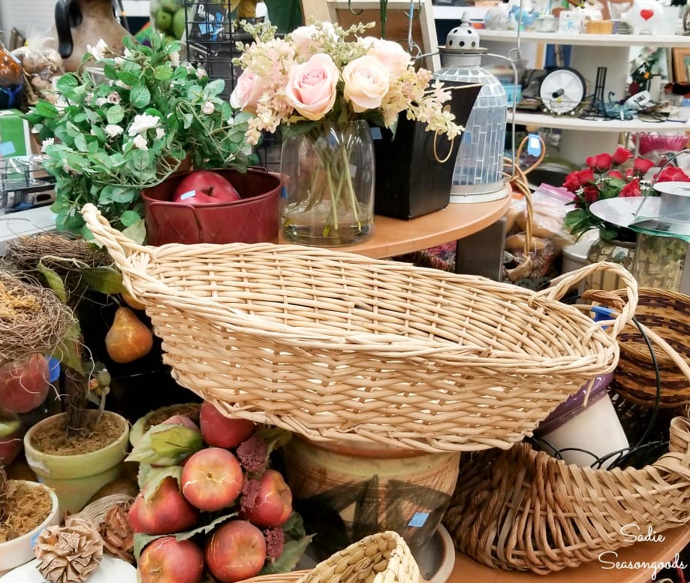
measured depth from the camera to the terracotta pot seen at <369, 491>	50.3 in.
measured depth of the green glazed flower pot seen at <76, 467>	54.1 in.
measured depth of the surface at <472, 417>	45.8 in.
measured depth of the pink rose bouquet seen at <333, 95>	50.0 in.
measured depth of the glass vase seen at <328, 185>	54.7 in.
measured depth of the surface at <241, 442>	49.9 in.
